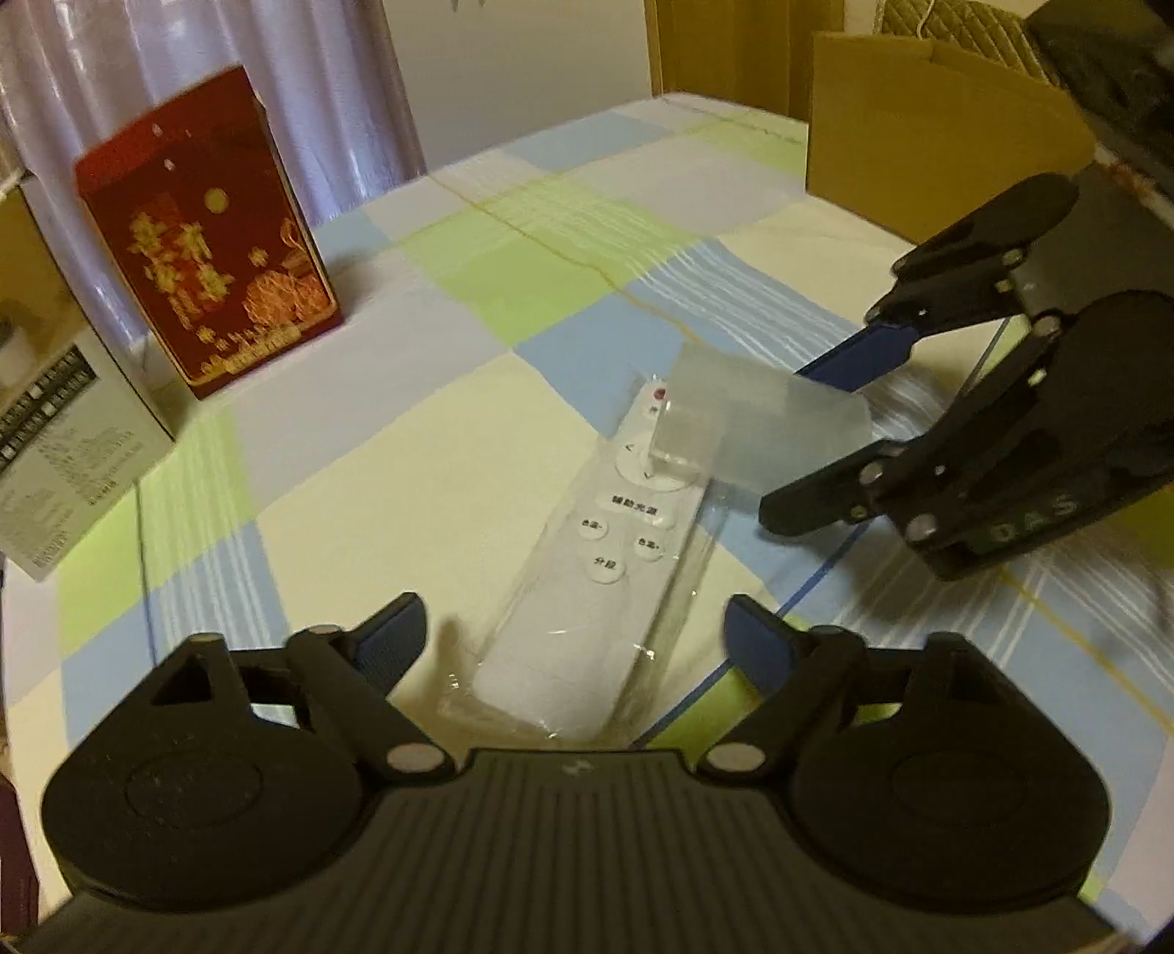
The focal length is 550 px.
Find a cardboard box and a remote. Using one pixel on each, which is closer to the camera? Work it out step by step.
Cardboard box: pixel (923, 130), depth: about 23.5 cm
Remote: pixel (556, 667), depth: about 14.4 cm
Compare the depths: 14.4 < 23.5
Closer to the camera: remote
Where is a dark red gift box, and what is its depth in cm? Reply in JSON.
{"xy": [193, 207], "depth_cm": 19.8}
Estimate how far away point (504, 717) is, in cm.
13.6
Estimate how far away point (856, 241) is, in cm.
30.0
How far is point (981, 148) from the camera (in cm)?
20.8
